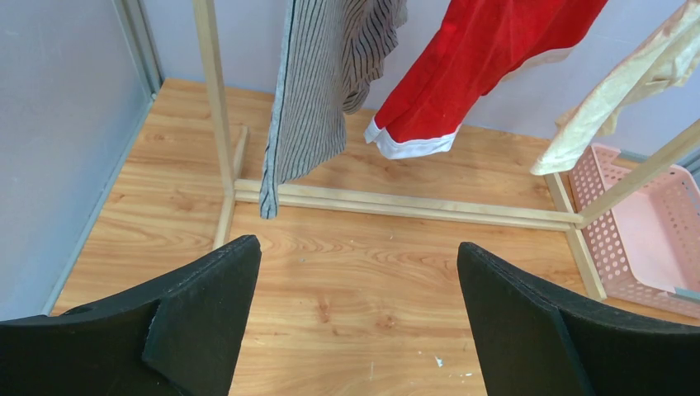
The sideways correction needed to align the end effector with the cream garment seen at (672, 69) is 12 in right.
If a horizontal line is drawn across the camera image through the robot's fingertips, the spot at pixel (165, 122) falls above it.
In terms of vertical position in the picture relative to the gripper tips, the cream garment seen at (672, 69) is further up.
